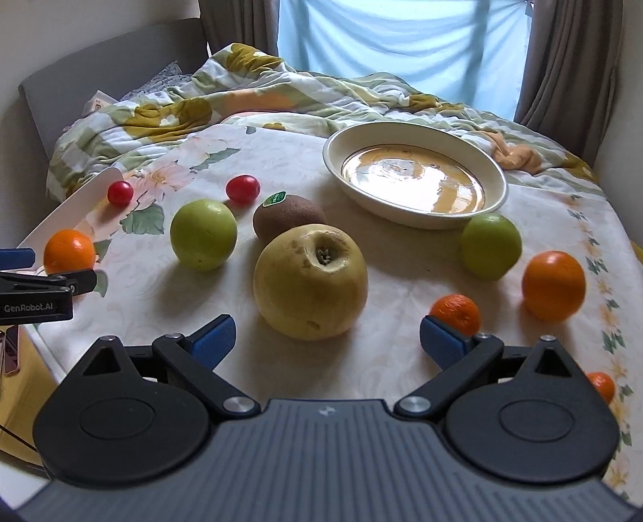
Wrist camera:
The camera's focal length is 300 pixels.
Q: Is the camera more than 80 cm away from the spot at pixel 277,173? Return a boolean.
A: False
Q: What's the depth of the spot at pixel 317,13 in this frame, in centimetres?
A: 122.5 cm
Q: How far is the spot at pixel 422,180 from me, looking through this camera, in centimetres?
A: 31.0 cm
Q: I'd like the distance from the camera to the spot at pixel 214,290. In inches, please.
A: 8.3 in
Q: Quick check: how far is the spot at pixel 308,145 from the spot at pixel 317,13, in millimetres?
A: 1388 mm
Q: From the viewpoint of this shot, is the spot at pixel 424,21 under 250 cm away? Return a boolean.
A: True
